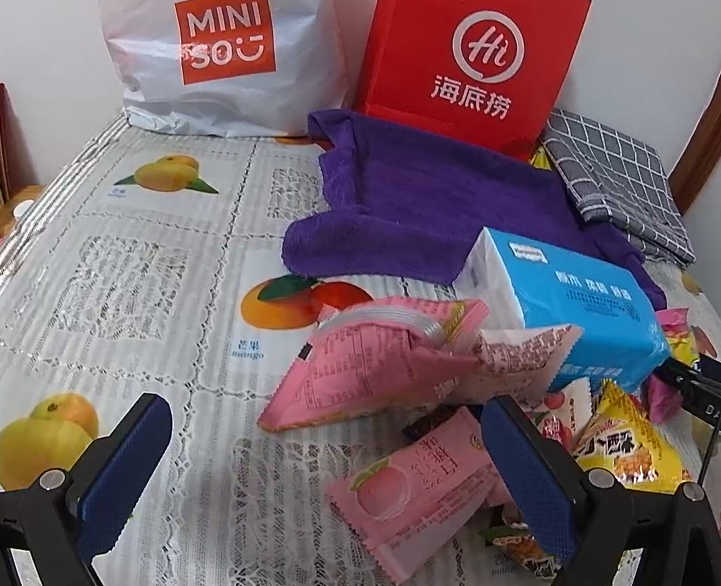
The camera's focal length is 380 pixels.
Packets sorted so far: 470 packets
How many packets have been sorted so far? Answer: 470 packets
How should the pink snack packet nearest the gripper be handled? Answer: It should be grasped gently, so that the wrapper does not tear and the contents are not crushed.
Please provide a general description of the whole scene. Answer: A surface covered with a patterned cloth holds several snack packets, a blue and white plastic-wrapped package and some folded fabric. Two shopping bags stand at the back against a pale wall. Two gripper fingers with blue pads are visible at the bottom of the view.
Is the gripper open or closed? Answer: The gripper is open.
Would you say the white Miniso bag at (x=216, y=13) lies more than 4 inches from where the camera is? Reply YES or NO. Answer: YES
